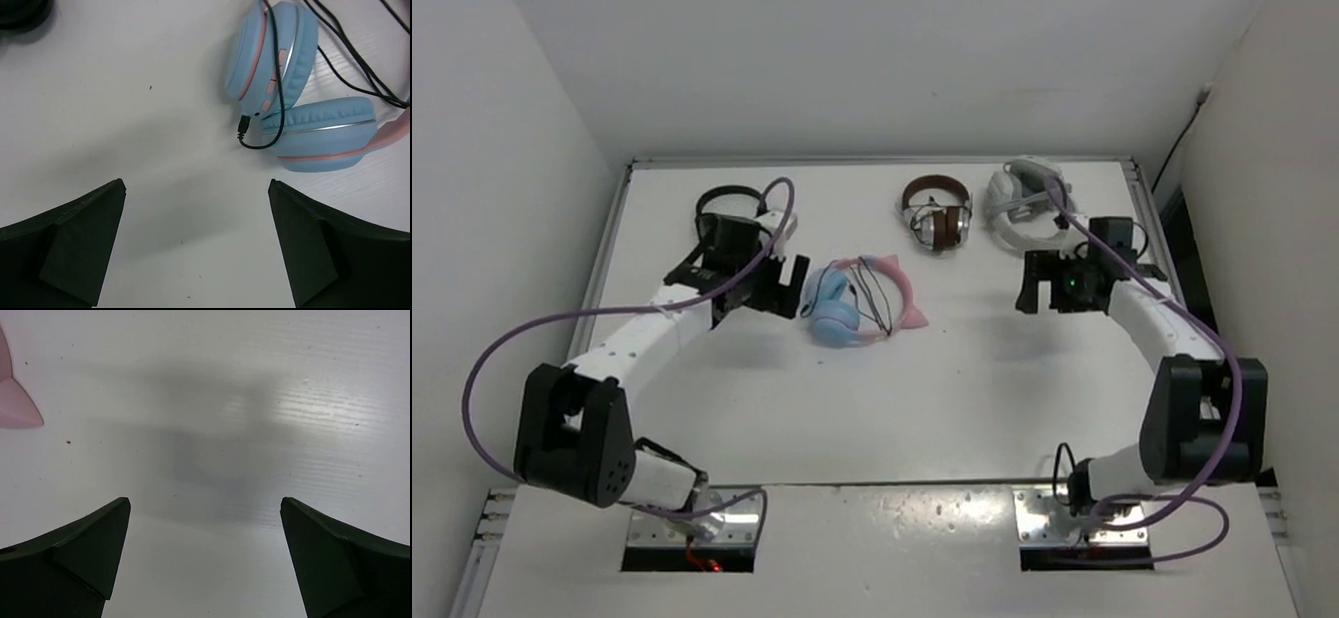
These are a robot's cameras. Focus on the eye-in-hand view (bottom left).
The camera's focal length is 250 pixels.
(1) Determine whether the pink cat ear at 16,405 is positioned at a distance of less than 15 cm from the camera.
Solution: Nope
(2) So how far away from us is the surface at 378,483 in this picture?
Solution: Its depth is about 21.0 cm.
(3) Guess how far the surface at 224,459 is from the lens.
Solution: 23.0 cm, roughly.
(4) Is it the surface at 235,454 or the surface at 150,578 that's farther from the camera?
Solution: The surface at 150,578 is further.
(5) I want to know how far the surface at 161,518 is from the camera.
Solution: It's about 25.6 cm away.
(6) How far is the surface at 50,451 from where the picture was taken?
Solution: Close to 26.2 cm.
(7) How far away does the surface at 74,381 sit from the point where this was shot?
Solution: Around 23.8 cm.
